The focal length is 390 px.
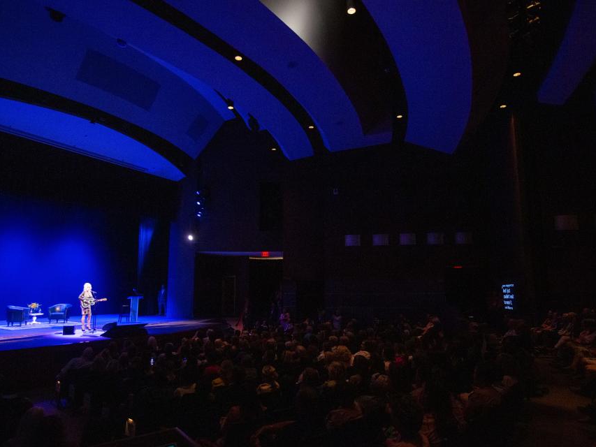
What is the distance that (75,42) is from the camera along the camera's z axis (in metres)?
10.7

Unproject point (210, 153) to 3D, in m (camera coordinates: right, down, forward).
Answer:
(-3.98, -3.19, 17.73)

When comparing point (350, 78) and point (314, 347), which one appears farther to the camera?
point (350, 78)

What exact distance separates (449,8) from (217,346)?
7.42 meters

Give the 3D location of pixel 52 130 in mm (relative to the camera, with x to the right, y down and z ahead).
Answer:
(-8363, -3147, 13134)

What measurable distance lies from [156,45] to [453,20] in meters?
6.82

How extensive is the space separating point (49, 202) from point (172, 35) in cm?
981

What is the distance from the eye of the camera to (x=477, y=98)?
1087 cm

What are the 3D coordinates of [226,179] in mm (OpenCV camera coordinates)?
(-3194, -1934, 17291)

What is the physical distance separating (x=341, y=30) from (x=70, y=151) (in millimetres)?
10599

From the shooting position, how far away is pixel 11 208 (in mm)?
14470

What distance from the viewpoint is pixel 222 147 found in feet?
57.2

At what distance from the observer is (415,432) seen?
3070 millimetres

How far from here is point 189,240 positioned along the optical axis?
17.7 metres

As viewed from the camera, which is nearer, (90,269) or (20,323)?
(20,323)

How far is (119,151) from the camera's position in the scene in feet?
50.8

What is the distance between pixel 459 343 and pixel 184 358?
16.1 ft

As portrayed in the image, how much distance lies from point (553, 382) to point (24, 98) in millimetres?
14723

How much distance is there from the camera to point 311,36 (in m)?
8.85

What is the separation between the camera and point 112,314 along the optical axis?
17518 mm

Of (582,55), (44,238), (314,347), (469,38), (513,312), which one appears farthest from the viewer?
(44,238)

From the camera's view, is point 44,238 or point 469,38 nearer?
point 469,38

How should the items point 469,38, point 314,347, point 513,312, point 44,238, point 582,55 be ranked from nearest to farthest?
point 314,347 → point 469,38 → point 582,55 → point 513,312 → point 44,238
